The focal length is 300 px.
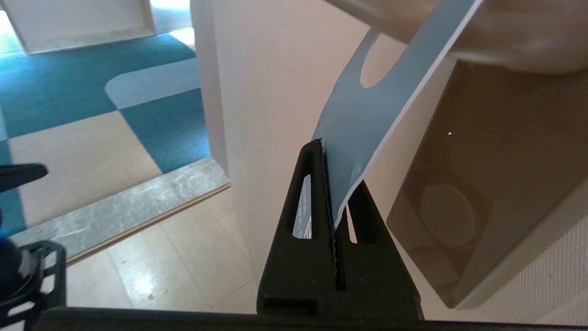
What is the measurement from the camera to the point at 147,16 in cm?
274.4

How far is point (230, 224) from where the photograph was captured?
1234 millimetres

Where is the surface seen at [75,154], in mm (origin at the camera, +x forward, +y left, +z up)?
(1493, 1107, 58)

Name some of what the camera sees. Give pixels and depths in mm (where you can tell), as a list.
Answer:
- sign [368, 119]
- backplate [482, 184]: 144 mm

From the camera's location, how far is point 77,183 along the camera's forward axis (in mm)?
1349

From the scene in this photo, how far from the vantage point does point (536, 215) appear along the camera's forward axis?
124mm

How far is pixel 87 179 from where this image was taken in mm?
1371

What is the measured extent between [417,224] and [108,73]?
2540 millimetres

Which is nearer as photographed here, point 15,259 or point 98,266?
point 15,259

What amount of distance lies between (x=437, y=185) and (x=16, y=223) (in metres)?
1.57

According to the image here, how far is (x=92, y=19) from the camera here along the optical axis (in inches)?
98.18

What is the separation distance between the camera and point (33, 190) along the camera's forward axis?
1.31 m

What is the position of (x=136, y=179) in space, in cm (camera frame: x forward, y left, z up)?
(138.5, 73.8, -6.0)

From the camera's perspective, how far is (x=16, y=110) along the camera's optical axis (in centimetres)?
175.3

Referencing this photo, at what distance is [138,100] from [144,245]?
114.9 centimetres

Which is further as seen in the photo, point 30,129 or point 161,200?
point 30,129

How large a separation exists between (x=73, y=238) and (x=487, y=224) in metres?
1.38

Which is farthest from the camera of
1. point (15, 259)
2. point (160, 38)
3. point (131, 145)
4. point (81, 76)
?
point (160, 38)
